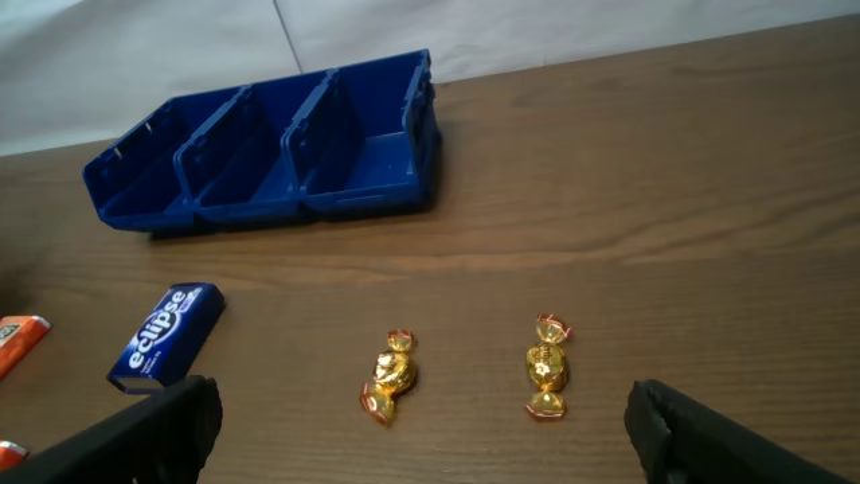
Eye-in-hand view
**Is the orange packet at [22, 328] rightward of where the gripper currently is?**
nope

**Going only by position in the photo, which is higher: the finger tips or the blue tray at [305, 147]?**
the blue tray at [305, 147]

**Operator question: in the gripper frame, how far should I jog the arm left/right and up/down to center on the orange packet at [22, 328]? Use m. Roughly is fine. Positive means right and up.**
[-0.32, -0.14]

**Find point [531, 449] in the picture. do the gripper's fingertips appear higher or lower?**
higher

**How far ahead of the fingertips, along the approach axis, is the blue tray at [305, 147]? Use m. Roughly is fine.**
0.28

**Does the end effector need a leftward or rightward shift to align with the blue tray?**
left

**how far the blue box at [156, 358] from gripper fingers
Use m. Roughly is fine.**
0.25

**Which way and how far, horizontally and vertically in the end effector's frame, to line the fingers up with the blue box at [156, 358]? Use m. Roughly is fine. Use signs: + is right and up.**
[-0.17, -0.12]

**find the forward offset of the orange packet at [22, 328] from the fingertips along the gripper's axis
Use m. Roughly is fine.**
0.19

